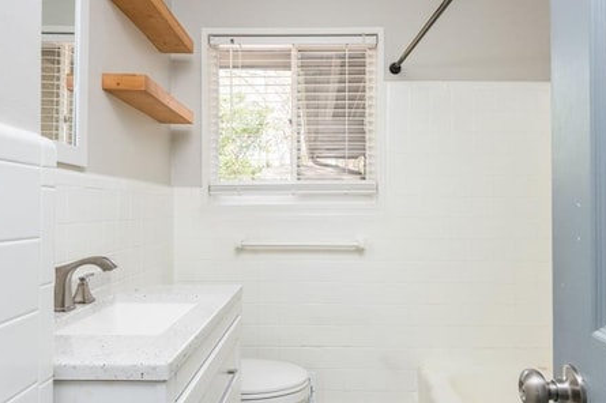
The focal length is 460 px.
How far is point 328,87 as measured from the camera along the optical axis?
2481 mm

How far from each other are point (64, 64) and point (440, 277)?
6.33ft

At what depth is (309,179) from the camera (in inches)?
96.3

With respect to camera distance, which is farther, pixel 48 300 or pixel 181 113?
pixel 181 113

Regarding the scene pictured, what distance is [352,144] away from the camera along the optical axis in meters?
2.47

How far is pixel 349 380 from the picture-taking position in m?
2.39

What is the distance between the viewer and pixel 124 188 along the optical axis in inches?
72.6

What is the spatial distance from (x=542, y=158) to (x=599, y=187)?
2.02 metres

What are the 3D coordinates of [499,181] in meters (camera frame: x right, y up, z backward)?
(1.03, 0.10, -2.40)

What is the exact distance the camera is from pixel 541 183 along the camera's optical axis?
2.39 metres

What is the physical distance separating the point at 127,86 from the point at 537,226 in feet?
6.79

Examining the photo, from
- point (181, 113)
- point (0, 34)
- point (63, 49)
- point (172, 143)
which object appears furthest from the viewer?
point (172, 143)

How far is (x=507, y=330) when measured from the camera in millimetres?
2390

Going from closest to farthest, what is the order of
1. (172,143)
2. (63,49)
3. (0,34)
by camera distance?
1. (0,34)
2. (63,49)
3. (172,143)

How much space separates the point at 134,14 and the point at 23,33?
1.23 metres

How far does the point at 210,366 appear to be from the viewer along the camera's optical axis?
3.85ft

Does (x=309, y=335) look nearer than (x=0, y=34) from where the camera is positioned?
No

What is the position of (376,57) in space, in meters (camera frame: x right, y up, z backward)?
(0.39, 0.77, -2.45)

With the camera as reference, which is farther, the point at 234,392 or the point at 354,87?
the point at 354,87

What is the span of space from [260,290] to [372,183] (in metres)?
0.81

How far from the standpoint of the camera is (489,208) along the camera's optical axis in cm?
240

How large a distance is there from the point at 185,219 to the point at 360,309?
3.38 feet

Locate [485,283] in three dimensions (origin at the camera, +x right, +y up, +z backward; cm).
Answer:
(96, -43, -239)
